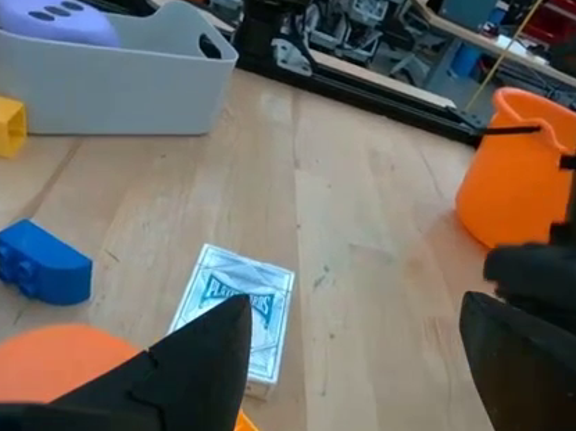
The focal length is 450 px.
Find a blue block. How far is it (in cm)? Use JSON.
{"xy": [42, 265], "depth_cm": 23.4}
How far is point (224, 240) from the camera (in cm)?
34.3
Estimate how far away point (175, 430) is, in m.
0.06
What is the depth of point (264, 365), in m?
0.25
